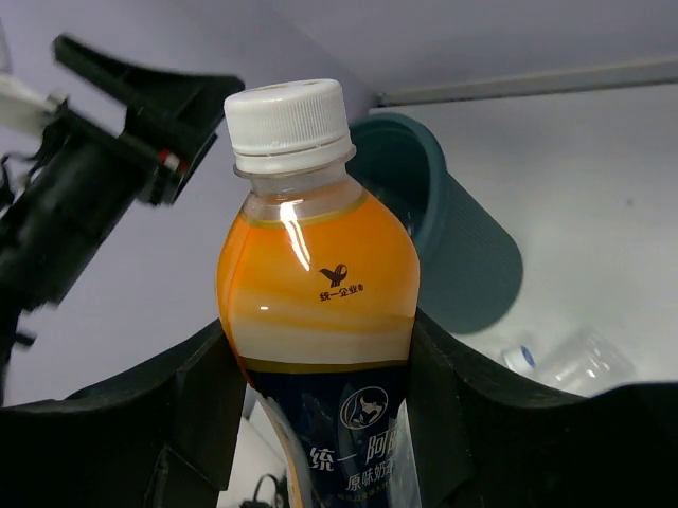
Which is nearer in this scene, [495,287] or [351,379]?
[351,379]

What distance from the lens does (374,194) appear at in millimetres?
520

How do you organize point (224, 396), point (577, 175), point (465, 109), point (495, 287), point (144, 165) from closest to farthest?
point (224, 396) → point (144, 165) → point (495, 287) → point (577, 175) → point (465, 109)

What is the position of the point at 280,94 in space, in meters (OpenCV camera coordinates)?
(-0.014, -0.037, 0.096)

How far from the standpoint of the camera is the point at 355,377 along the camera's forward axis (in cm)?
11.2

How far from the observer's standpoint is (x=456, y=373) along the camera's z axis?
84 mm

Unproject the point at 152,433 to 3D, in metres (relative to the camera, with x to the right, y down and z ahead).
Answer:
(-0.032, 0.030, 0.070)

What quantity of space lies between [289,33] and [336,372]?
0.747 m

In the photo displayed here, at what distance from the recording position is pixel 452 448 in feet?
0.258

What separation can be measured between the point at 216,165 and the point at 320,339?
2.171ft

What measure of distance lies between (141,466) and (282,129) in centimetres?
7.3

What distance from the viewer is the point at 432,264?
1.188 ft

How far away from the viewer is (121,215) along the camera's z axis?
287 millimetres

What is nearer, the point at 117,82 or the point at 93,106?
the point at 117,82

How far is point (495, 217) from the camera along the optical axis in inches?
23.04

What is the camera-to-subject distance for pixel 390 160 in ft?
1.594

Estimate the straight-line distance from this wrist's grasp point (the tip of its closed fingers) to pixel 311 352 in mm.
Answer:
43

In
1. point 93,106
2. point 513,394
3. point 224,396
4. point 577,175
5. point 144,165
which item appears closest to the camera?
point 513,394

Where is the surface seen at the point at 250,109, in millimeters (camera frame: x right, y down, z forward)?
(-21, -34, 97)

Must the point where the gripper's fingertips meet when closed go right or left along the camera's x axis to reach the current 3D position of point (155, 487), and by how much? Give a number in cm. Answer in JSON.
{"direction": "left", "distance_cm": 2.7}

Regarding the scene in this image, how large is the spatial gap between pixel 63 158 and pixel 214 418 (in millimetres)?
234

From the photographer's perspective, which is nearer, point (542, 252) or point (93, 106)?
point (542, 252)

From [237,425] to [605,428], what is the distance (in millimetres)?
109

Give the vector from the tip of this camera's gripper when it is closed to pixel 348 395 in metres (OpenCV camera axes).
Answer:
(0.007, 0.018, -0.035)

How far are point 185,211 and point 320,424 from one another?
64.7 cm

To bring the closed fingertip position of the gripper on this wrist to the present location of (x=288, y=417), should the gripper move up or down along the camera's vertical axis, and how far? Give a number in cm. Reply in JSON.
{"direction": "down", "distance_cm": 2.7}

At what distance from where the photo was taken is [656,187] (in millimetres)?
454
